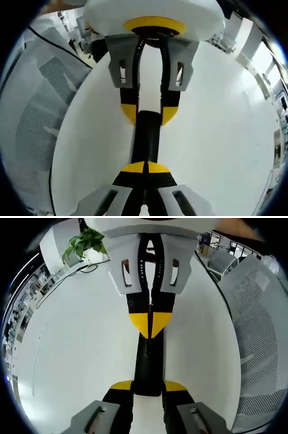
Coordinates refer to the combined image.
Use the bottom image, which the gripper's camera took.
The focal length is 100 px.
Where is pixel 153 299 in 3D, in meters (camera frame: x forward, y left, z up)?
(0.091, -0.004, 0.033)

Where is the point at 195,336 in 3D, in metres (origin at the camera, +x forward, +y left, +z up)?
(0.153, -0.081, -0.007)

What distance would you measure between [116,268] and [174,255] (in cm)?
5.1

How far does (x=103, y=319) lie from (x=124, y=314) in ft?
0.148

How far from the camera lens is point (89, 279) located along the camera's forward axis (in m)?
0.286

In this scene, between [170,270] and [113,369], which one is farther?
[113,369]

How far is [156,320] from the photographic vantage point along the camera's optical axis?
10.6 centimetres

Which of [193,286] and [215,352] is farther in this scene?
[193,286]

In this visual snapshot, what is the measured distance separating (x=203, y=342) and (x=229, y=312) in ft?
0.448

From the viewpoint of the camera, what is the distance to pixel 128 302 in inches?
3.55

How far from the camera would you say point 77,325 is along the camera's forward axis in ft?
0.575

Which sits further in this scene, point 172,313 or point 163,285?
point 172,313

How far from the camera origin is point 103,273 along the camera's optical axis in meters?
0.295

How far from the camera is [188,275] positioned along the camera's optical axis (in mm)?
73

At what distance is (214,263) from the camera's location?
754 millimetres

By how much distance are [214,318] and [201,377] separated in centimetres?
12.8

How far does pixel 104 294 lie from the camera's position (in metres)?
0.218
